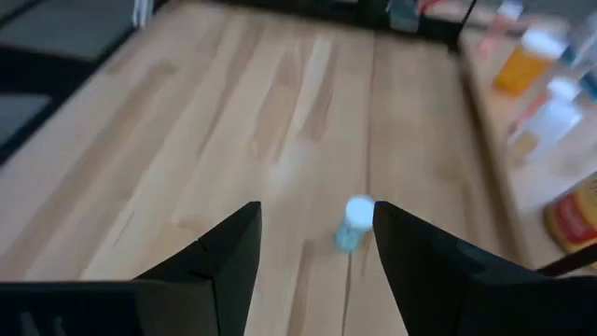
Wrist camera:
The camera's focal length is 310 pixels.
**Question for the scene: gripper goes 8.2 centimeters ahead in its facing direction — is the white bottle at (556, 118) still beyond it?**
yes

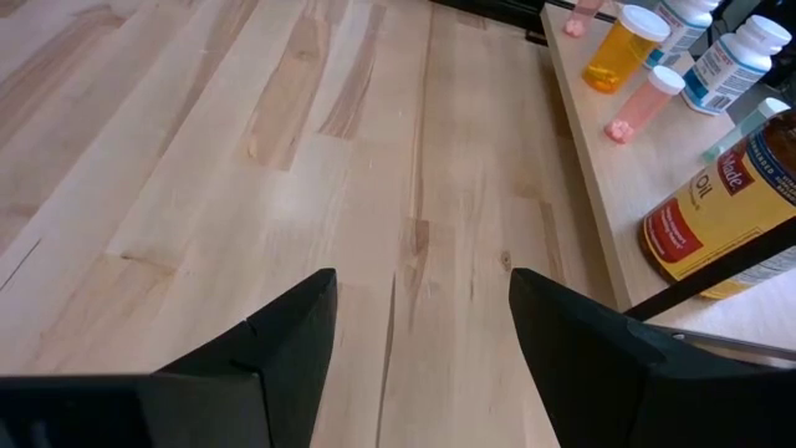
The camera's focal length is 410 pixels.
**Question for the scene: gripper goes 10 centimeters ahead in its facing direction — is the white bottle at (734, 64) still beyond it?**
yes

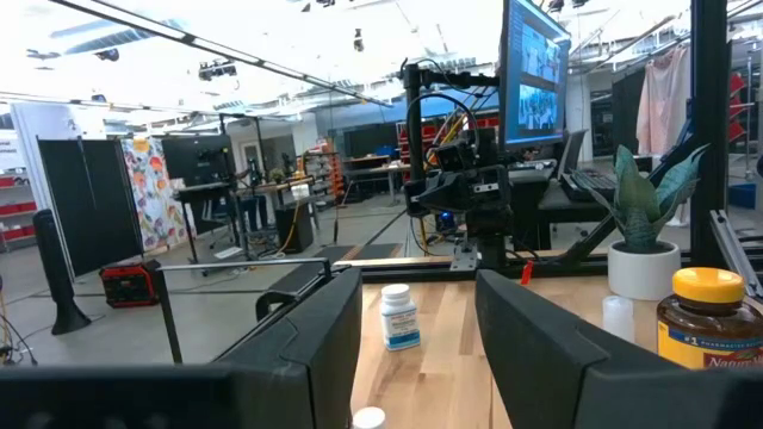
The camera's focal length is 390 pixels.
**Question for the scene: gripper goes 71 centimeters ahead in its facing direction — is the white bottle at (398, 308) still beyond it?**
no

